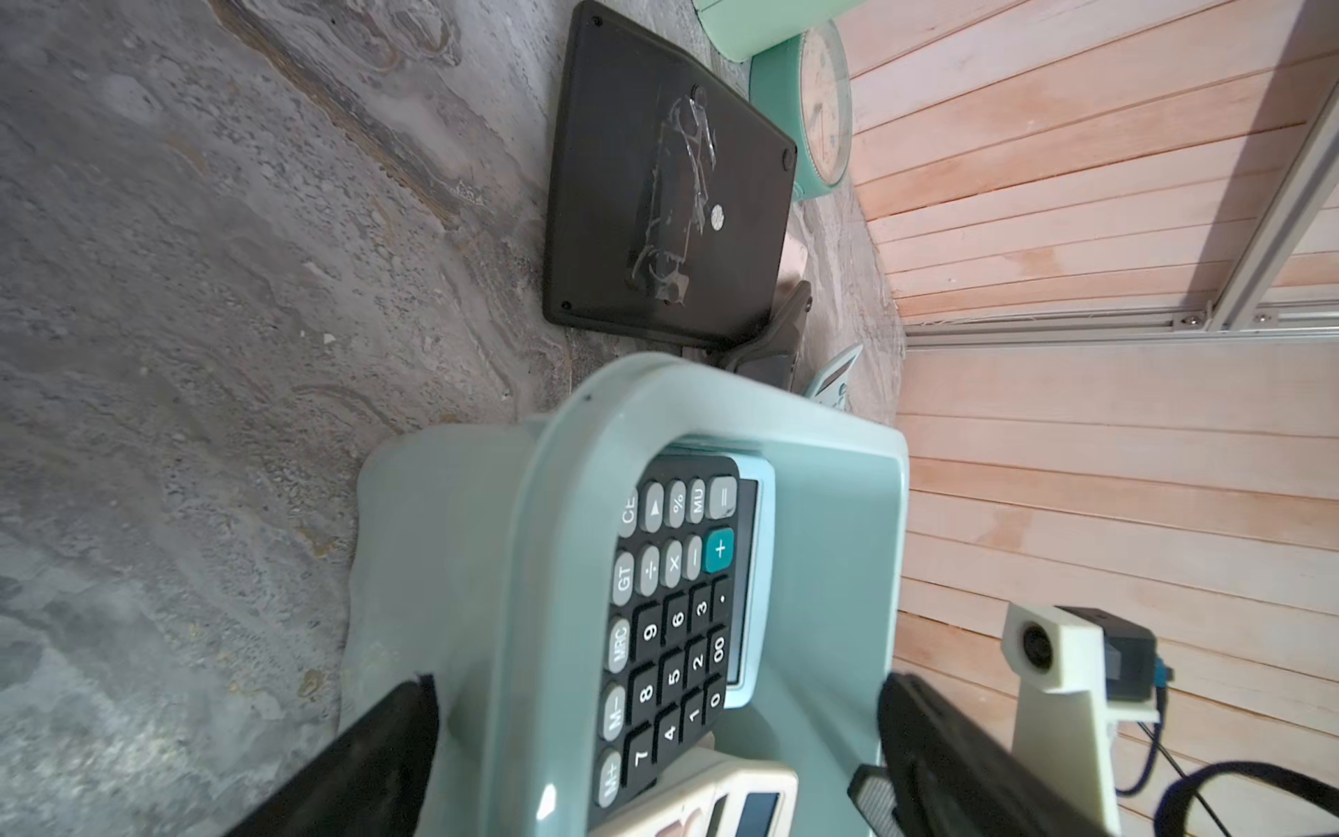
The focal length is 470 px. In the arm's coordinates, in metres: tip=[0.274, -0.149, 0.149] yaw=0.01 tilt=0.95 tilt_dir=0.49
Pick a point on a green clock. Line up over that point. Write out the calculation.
Green clock: at (797, 74)
Going straight down, the gripper lands at: (382, 551)
Gap right in the image ≈ 0.270 m
Gap up in the image ≈ 0.265 m
Image right, in the arm's axes = (cos(yaw), sin(yaw)) = (cos(0.01), sin(0.01)) = (1.000, 0.010)
Image up, in the arm's axes = (-sin(yaw), cos(yaw)) = (-0.010, 1.000)
Move = gap right × image right + gap up × image up = 0.270 × (1.000, 0.010) + 0.265 × (-0.010, 1.000) = (0.267, 0.268) m
Goal = tip + move = (0.274, -0.149) + (0.267, 0.268) = (0.541, 0.119) m
Distance to move = √(0.267² + 0.268²) = 0.378 m
Already lined up (within 0.02 m)? 0.378 ≥ 0.02, so no
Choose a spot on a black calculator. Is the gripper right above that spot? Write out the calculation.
Black calculator: at (685, 527)
Going straight down, the gripper lands at: (382, 551)
Gap right in the image ≈ 0.075 m
Gap up in the image ≈ 0.007 m
Image right, in the arm's axes = (cos(yaw), sin(yaw)) = (cos(0.01), sin(0.01)) = (1.000, 0.010)
Image up, in the arm's axes = (-sin(yaw), cos(yaw)) = (-0.010, 1.000)
Move = gap right × image right + gap up × image up = 0.075 × (1.000, 0.010) + 0.007 × (-0.010, 1.000) = (0.075, 0.008) m
Goal = tip + move = (0.274, -0.149) + (0.075, 0.008) = (0.349, -0.141) m
Distance to move = √(0.075² + 0.008²) = 0.075 m
Lined up (within 0.02 m)? 0.075 ≥ 0.02, so no
